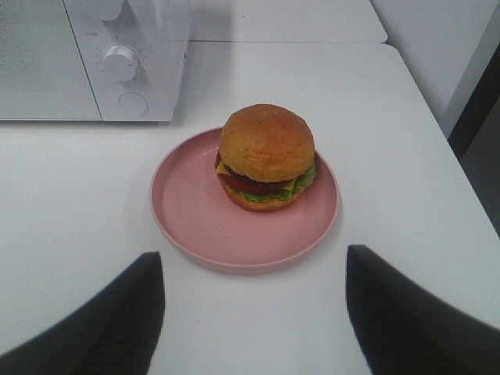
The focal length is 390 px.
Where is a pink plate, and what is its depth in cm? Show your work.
Pixel: (228, 238)
Edges: (152, 181), (328, 229)
Size in pixels = √((328 - 152)² + (229 - 181)²) = 182 px
Physical size ≈ 20.0 cm
Distance = focal length · physical size / size in pixels = 390 · 20.0 / 182 = 42.9 cm
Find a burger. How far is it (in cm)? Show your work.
Pixel: (264, 162)
Edges: (265, 104), (265, 210)
Size in pixels = 210 - 104 = 106 px
Physical size ≈ 11.5 cm
Distance = focal length · physical size / size in pixels = 390 · 11.5 / 106 = 42.3 cm
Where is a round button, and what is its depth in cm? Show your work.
Pixel: (133, 103)
Edges: (119, 103), (147, 103)
Size in pixels = 147 - 119 = 28 px
Physical size ≈ 3.6 cm
Distance = focal length · physical size / size in pixels = 390 · 3.6 / 28 = 50.1 cm
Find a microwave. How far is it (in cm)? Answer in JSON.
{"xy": [92, 60], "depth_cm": 45.6}
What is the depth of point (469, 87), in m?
0.540
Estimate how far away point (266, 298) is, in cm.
37.7
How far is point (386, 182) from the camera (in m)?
0.485
